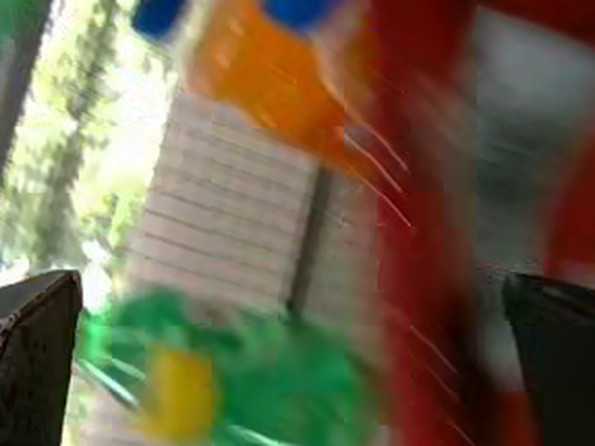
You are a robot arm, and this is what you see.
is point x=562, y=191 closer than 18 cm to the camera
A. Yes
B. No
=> A
